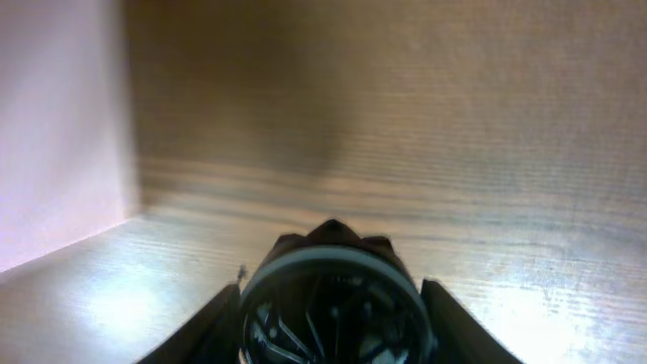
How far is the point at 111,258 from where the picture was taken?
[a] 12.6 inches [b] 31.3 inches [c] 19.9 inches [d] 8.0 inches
d
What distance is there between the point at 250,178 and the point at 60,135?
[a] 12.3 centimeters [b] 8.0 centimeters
a
